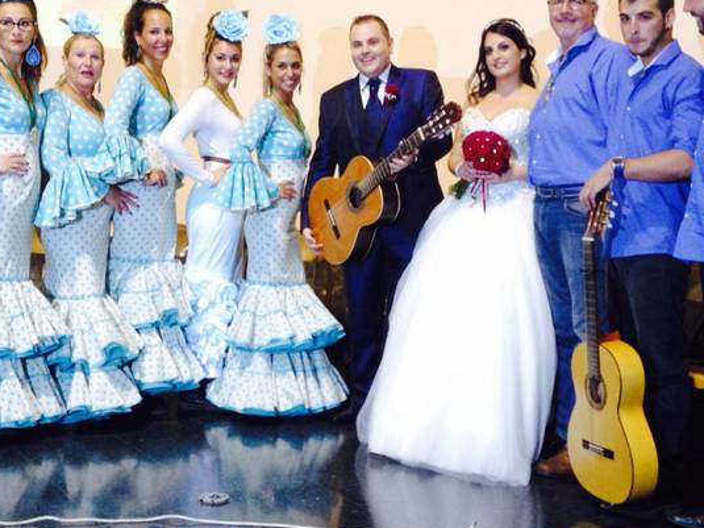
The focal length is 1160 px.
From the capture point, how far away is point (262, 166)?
5.18m

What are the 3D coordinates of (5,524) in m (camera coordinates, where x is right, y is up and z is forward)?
(-1.04, -0.78, 3.48)

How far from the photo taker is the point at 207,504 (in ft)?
12.5

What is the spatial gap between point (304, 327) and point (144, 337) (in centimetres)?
70

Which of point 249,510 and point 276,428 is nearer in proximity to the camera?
point 249,510

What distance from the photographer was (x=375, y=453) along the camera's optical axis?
4.52m

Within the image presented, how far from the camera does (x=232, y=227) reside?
5.24 meters

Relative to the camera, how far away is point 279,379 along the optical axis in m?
5.09

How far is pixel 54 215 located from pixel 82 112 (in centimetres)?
47

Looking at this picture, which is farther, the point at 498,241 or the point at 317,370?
the point at 317,370

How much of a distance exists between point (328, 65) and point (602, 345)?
3767 millimetres

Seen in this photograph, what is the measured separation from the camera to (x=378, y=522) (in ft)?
12.0

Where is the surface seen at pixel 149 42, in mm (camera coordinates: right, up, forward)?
(-893, 974, 5098)

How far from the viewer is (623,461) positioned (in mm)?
3682

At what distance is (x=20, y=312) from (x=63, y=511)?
1.09m

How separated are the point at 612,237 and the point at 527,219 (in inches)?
19.6

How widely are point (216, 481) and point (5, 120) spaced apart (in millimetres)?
1648

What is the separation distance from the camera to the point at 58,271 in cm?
479

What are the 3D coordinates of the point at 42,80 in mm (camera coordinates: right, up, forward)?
(-1918, 1134, 7173)

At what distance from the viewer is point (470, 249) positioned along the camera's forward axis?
14.3 ft

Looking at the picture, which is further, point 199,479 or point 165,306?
point 165,306
